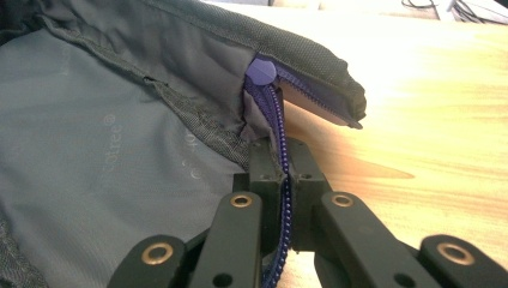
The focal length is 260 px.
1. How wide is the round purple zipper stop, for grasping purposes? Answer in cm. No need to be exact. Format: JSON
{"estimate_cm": 1}
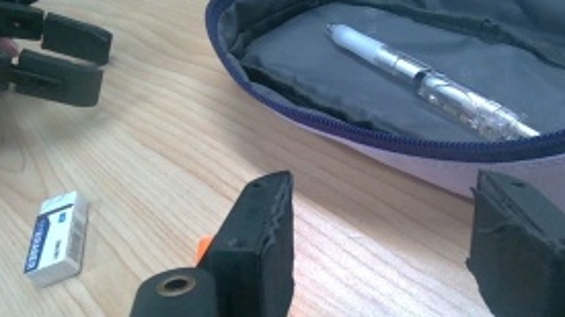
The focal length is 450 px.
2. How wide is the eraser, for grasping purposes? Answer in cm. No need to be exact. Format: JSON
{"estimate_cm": 2}
